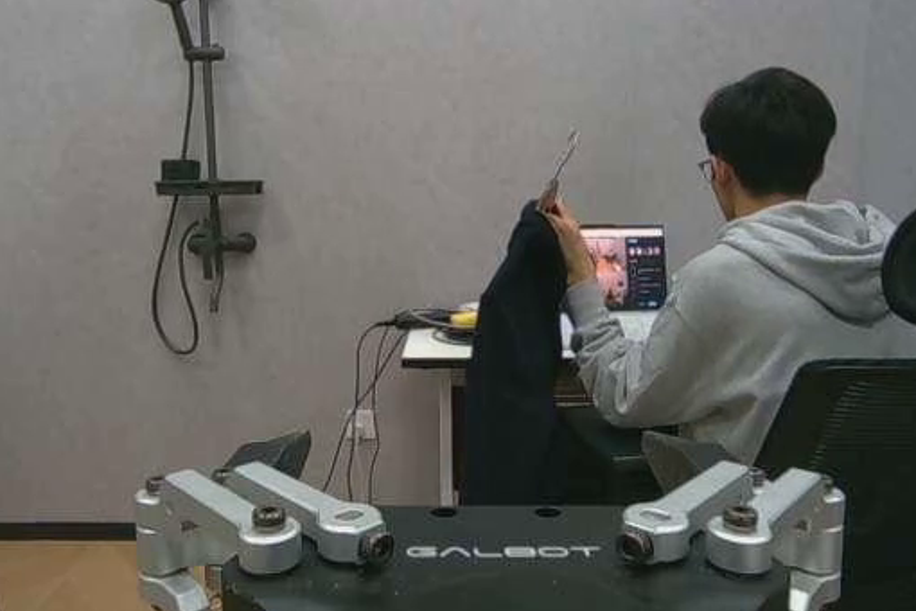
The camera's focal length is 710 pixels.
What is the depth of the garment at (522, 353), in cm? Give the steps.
Physical size ≈ 13.7 cm
Opposite edges: (474, 353), (560, 354)
Size in the image = √((560 - 474)² + (354 - 353)²) = 86 px
Depth = focal length · physical size / size in the image = 710 · 13.7 / 86 = 113.1 cm
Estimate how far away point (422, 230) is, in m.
2.05
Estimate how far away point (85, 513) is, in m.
2.21
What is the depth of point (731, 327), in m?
0.99
